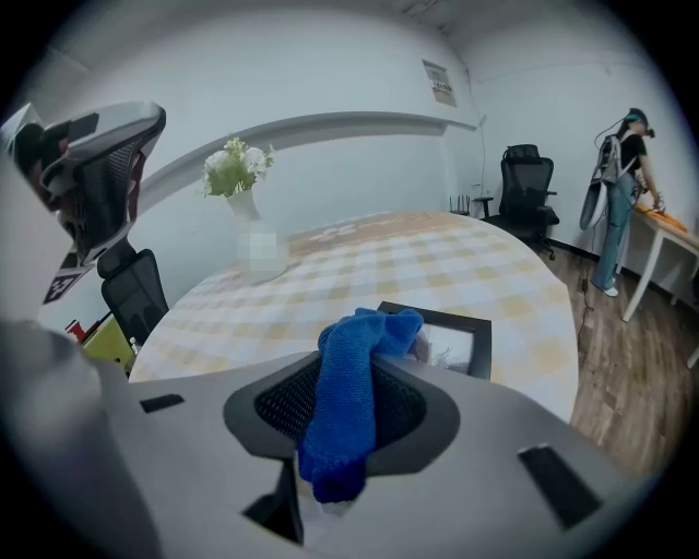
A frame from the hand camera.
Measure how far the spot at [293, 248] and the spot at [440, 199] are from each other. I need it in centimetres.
around 190.2cm
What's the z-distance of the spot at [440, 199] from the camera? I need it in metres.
around 1.699m
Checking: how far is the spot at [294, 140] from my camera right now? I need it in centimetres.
around 99.2cm
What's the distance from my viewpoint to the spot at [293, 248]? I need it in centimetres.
around 54.7cm
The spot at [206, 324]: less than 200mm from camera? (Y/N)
N
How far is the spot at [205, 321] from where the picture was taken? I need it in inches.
around 10.1in
